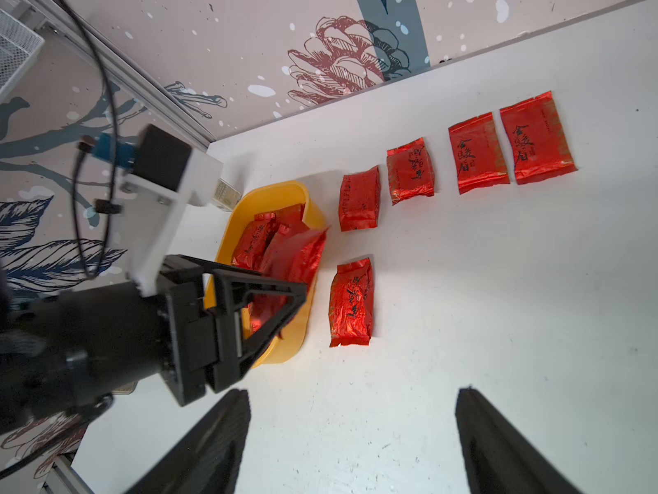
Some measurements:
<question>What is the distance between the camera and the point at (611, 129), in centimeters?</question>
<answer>About 26.7 centimeters</answer>
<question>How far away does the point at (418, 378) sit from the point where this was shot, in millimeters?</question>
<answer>About 283 millimeters</answer>
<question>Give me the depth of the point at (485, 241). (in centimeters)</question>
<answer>About 29.5 centimeters</answer>
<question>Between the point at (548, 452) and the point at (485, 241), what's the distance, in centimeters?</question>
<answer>About 18.0 centimeters</answer>
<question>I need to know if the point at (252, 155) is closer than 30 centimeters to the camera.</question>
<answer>Nope</answer>
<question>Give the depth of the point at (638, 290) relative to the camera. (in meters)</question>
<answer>About 0.214 meters</answer>
